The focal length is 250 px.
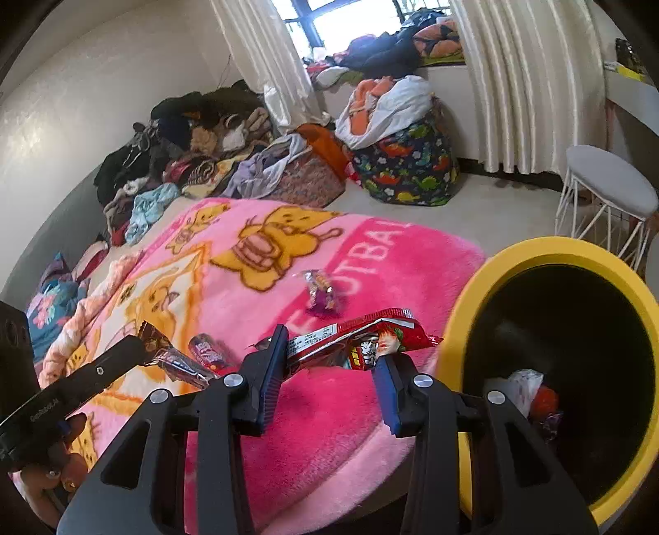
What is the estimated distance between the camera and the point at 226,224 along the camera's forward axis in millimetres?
519

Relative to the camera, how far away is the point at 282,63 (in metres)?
1.194

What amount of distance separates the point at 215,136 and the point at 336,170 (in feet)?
2.767

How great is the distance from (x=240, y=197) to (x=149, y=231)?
0.576 m

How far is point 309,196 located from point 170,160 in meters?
0.976

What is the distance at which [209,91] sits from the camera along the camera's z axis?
1826 millimetres

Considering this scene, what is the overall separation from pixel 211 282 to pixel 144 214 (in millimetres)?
1083

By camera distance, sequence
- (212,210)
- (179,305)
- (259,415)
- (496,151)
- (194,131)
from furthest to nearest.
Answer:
(194,131)
(496,151)
(212,210)
(179,305)
(259,415)

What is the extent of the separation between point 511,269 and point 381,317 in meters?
0.156

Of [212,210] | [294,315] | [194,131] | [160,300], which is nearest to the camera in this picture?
[294,315]

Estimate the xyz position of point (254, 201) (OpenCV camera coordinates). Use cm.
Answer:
(-17.5, -16.4, 57.4)

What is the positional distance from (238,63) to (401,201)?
1.592m

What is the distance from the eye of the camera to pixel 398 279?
263 mm

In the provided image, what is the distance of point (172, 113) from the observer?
1.186 m

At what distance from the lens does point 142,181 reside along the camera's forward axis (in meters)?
1.230

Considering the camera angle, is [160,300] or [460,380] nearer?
[460,380]

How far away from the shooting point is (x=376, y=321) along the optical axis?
104 millimetres

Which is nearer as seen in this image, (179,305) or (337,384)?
(337,384)

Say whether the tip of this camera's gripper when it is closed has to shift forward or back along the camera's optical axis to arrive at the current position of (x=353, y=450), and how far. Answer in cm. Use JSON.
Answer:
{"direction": "forward", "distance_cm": 3.4}

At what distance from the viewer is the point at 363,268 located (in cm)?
29.2

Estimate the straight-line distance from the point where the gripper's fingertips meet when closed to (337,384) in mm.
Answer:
96

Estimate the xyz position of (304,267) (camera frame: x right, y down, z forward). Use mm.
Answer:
(-31, -3, 335)

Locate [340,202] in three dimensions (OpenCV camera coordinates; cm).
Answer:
(7.3, -39.2, 144.3)

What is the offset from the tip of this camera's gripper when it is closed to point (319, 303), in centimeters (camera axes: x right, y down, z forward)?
(-0.9, -0.4, 11.9)

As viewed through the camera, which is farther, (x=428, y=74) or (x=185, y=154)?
(x=185, y=154)

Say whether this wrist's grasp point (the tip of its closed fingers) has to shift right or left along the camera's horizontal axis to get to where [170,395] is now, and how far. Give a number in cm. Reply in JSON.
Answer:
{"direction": "left", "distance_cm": 5.4}

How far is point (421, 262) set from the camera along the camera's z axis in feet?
0.880
